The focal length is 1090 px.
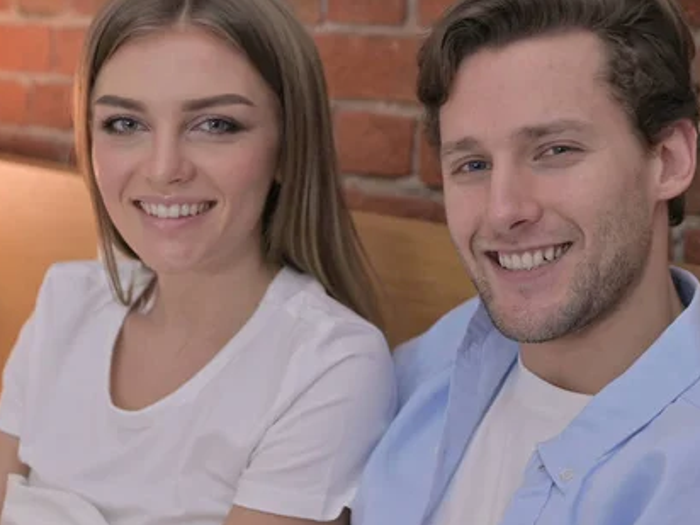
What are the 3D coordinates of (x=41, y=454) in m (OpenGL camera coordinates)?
(-0.37, -0.23, -1.31)

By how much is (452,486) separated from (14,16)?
1.44 metres

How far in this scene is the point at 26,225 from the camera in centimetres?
188

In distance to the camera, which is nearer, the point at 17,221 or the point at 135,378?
the point at 135,378

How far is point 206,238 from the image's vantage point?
46.9 inches

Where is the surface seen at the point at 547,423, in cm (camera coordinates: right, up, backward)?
(18, -15, -101)

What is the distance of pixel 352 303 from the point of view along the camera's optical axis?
1.28m

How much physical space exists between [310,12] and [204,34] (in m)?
0.45

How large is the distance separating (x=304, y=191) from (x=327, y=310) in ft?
0.45

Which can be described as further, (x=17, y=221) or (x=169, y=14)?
(x=17, y=221)

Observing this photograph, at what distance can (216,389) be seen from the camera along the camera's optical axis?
1199mm

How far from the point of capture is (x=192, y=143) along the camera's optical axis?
1.18m

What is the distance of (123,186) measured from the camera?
1.22 meters

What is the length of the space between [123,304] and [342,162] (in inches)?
16.4

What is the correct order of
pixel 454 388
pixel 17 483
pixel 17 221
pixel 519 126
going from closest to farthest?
pixel 519 126
pixel 454 388
pixel 17 483
pixel 17 221

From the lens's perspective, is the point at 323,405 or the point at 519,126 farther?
the point at 323,405

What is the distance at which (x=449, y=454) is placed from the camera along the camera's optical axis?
3.54 feet

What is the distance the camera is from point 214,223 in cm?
119

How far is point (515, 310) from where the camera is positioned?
3.22 feet

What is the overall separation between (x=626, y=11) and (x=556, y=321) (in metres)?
0.28

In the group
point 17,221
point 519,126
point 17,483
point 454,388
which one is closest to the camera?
point 519,126

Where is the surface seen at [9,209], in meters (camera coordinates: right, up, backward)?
(-0.59, 0.09, -1.92)

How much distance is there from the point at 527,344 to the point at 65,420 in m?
0.57
